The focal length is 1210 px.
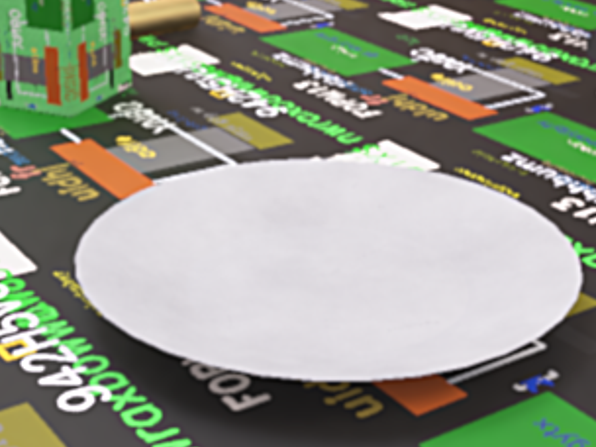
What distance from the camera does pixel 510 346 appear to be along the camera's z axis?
1.514ft

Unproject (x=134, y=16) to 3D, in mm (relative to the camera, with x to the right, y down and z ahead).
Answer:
(-123, -155, 905)

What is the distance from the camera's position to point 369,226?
600mm

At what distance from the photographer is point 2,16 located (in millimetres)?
746

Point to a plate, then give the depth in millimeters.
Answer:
(328, 269), 557 millimeters

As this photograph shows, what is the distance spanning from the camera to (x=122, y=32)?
792 mm

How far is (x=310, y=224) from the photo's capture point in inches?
23.71

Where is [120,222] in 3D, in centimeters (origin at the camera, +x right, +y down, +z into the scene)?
(-8.2, -0.1, 56.6)

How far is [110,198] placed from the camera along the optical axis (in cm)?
63.9

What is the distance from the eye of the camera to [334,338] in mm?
500

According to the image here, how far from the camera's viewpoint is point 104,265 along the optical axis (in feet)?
1.729
